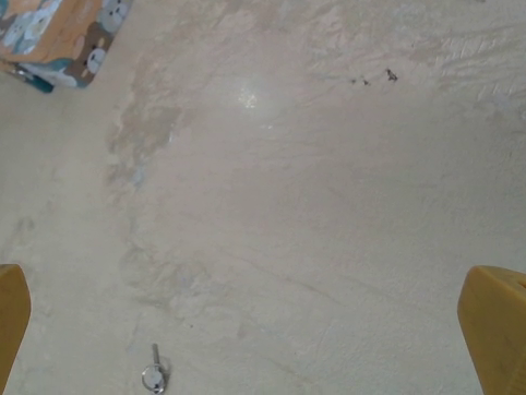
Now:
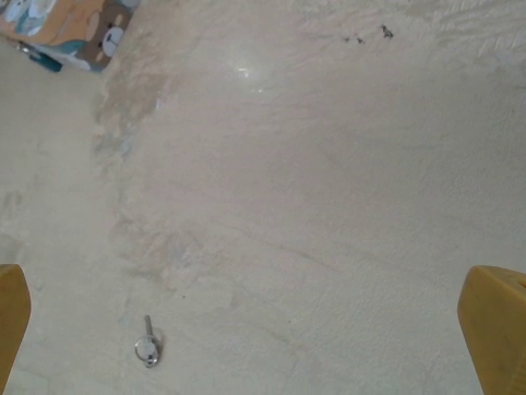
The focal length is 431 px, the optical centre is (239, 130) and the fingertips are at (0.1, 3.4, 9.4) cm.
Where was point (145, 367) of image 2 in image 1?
out of view
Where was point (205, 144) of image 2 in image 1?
[216, 176]
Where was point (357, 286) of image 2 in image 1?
[362, 319]
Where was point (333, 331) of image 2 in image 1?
[338, 363]
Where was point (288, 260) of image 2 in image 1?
[295, 292]
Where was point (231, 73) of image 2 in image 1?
[243, 109]
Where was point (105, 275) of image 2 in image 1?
[114, 303]
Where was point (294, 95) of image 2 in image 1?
[302, 132]
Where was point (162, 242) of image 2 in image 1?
[171, 271]
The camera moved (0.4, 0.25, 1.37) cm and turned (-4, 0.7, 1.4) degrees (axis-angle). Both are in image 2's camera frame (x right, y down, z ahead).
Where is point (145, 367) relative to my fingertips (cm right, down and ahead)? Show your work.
Same point in image 1: out of view, so can't triangulate
Depth by eye ≈ 26.5 cm
Right of the camera = (x - centre x) × depth / focal length = (145 - 239) × 26.5 / 431 = -5.8 cm
Down from the camera = (y - centre y) × depth / focal length = (367 - 130) × 26.5 / 431 = 14.6 cm
From the fingertips = (right, down, depth) - fingertips = (-5.8, 14.6, 26.5) - (0.1, 3.4, 9.4) = (-5.9, 11.2, 17.1) cm
If I closed now, would that point be between the fingertips? no
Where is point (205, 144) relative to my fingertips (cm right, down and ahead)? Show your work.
Same point in image 1: (216, 176)
Lens distortion: small
With the camera's turn undone = (216, 176) rotated by (4, -0.7, -1.4) degrees = (212, 146)
Disparity in x = 212 - 205 = 7 px, too small to triangulate
Depth by eye ≈ 30.5 cm
Right of the camera = (x - centre x) × depth / focal length = (205 - 239) × 30.5 / 431 = -2.4 cm
Down from the camera = (y - centre y) × depth / focal length = (144 - 130) × 30.5 / 431 = 1.0 cm
From the fingertips = (right, down, depth) - fingertips = (-2.4, 1.0, 30.5) - (0.1, 3.4, 9.4) = (-2.5, -2.4, 21.1) cm
If I closed now, would that point be between the fingertips? no
